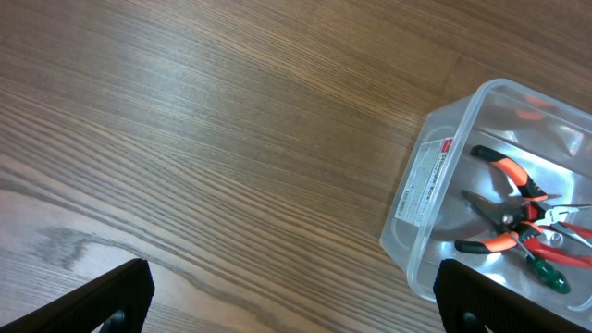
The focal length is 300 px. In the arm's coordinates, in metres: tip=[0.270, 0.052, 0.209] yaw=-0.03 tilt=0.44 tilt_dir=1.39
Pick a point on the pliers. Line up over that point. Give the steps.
Pliers: at (533, 216)
Spot straight below the gripper: (279, 195)
Error right in the image ≈ 0.273 m
Error up in the image ≈ -0.020 m
Image right, in the arm's axes = (cos(yaw), sin(yaw)) = (cos(-0.03), sin(-0.03)) = (1.000, -0.030)
Image up, in the arm's axes = (-sin(yaw), cos(yaw)) = (0.030, 1.000)
Move = error right × image right + error up × image up = 0.273 × (1.000, -0.030) + (-0.020) × (0.030, 1.000) = (0.272, -0.028) m
New position = tip + move = (0.270, 0.052) + (0.272, -0.028) = (0.542, 0.024) m
Distance to move = √(0.272² + (-0.028)²) = 0.273 m
Lined up to begin with (within 0.02 m)? 0.273 ≥ 0.02, so no
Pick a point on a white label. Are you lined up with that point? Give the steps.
White label: at (432, 153)
Spot straight below the gripper: (279, 195)
Error right in the image ≈ 0.135 m
Error up in the image ≈ 0.045 m
Image right, in the arm's axes = (cos(yaw), sin(yaw)) = (cos(-0.03), sin(-0.03)) = (1.000, -0.030)
Image up, in the arm's axes = (-sin(yaw), cos(yaw)) = (0.030, 1.000)
Move = error right × image right + error up × image up = 0.135 × (1.000, -0.030) + 0.045 × (0.030, 1.000) = (0.136, 0.041) m
New position = tip + move = (0.270, 0.052) + (0.136, 0.041) = (0.406, 0.093) m
Distance to move = √(0.136² + 0.041²) = 0.142 m
Lined up (within 0.02 m)? 0.142 ≥ 0.02, so no
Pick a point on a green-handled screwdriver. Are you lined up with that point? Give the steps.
Green-handled screwdriver: at (551, 277)
Spot straight below the gripper: (279, 195)
Error right in the image ≈ 0.299 m
Error up in the image ≈ -0.086 m
Image right, in the arm's axes = (cos(yaw), sin(yaw)) = (cos(-0.03), sin(-0.03)) = (1.000, -0.030)
Image up, in the arm's axes = (-sin(yaw), cos(yaw)) = (0.030, 1.000)
Move = error right × image right + error up × image up = 0.299 × (1.000, -0.030) + (-0.086) × (0.030, 1.000) = (0.296, -0.095) m
New position = tip + move = (0.270, 0.052) + (0.296, -0.095) = (0.566, -0.043) m
Distance to move = √(0.296² + (-0.095)²) = 0.311 m
Lined up (within 0.02 m)? 0.311 ≥ 0.02, so no
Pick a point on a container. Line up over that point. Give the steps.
Container: at (500, 124)
Spot straight below the gripper: (279, 195)
Error right in the image ≈ 0.249 m
Error up in the image ≈ 0.081 m
Image right, in the arm's axes = (cos(yaw), sin(yaw)) = (cos(-0.03), sin(-0.03)) = (1.000, -0.030)
Image up, in the arm's axes = (-sin(yaw), cos(yaw)) = (0.030, 1.000)
Move = error right × image right + error up × image up = 0.249 × (1.000, -0.030) + 0.081 × (0.030, 1.000) = (0.251, 0.074) m
New position = tip + move = (0.270, 0.052) + (0.251, 0.074) = (0.521, 0.126) m
Distance to move = √(0.251² + 0.074²) = 0.262 m
Lined up to begin with (within 0.02 m)? 0.262 ≥ 0.02, so no
